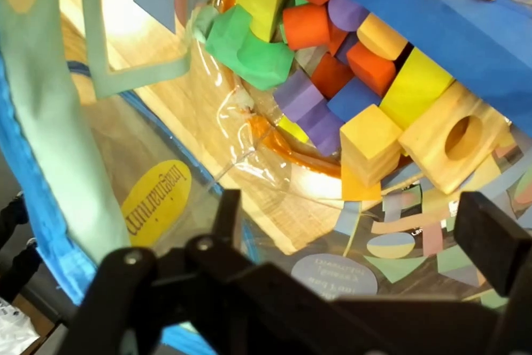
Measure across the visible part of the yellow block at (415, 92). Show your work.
Actual size ≈ 3.5 cm
Endpoints: (397, 75), (430, 105)
Apparent size = √((430 − 397)² + (105 − 75)²) = 45 px
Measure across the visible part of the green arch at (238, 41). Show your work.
Actual size ≈ 9.0 cm
Endpoints: (212, 19), (285, 81)
Apparent size = √((285 − 212)² + (81 − 19)²) = 96 px
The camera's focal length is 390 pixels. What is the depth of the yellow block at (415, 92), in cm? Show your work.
Distance from the camera = focal length × actual size ÷ apparent size = 390 × 3.5 ÷ 45 = 30.3 cm
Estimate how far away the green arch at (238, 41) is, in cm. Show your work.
Distance from the camera = focal length × actual size ÷ apparent size = 390 × 9.0 ÷ 96 = 36.6 cm
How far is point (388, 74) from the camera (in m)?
0.31
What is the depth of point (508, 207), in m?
0.27
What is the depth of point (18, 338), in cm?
140.0
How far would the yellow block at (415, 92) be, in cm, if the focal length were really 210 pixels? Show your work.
Distance from the camera = focal length × actual size ÷ apparent size = 210 × 3.5 ÷ 45 = 16.3 cm
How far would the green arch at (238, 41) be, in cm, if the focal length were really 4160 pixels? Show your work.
Distance from the camera = focal length × actual size ÷ apparent size = 4160 × 9.0 ÷ 96 = 390.0 cm
